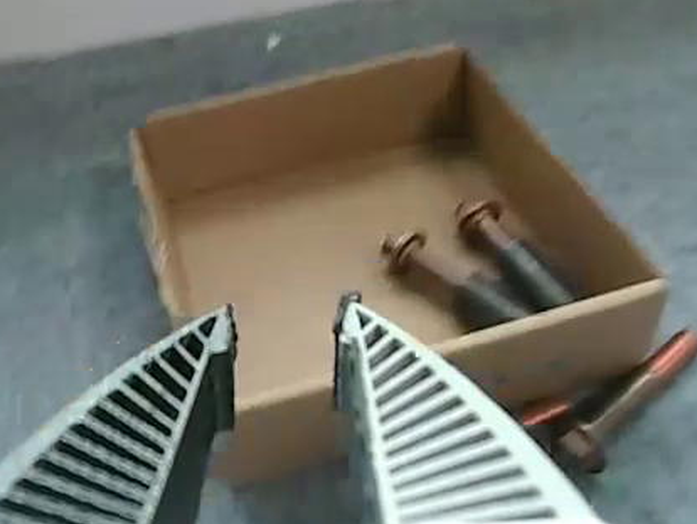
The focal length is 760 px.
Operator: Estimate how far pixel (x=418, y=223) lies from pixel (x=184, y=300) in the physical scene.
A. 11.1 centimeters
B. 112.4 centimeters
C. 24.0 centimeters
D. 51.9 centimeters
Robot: A. 11.1 centimeters
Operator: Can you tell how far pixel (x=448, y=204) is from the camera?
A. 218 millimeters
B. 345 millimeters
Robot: B. 345 millimeters
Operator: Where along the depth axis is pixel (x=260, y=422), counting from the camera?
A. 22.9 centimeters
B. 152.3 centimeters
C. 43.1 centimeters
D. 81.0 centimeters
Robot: A. 22.9 centimeters
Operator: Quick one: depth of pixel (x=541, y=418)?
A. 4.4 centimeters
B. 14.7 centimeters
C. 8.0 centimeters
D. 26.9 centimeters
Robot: D. 26.9 centimeters
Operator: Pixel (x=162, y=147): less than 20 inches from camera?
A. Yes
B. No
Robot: A. Yes
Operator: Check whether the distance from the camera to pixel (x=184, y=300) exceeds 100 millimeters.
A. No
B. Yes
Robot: B. Yes
